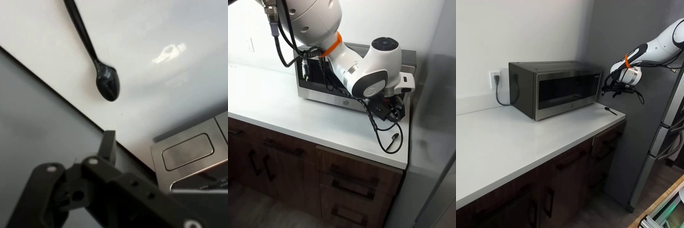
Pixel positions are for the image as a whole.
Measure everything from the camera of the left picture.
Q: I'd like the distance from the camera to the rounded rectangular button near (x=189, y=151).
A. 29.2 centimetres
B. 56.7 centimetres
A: A. 29.2 centimetres
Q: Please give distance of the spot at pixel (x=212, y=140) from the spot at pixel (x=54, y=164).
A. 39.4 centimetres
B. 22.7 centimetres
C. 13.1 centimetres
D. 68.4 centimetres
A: B. 22.7 centimetres
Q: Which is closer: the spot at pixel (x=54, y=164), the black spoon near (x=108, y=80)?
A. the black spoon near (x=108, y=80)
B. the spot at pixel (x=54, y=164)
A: B. the spot at pixel (x=54, y=164)
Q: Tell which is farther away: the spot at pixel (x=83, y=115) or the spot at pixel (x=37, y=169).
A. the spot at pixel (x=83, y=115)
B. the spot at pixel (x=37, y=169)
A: A. the spot at pixel (x=83, y=115)
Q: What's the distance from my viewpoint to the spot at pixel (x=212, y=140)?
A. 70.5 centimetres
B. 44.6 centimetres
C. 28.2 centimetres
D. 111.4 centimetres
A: C. 28.2 centimetres
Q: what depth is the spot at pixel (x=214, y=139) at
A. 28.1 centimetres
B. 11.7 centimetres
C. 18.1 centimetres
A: A. 28.1 centimetres
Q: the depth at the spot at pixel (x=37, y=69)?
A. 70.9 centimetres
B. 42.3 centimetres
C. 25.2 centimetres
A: C. 25.2 centimetres
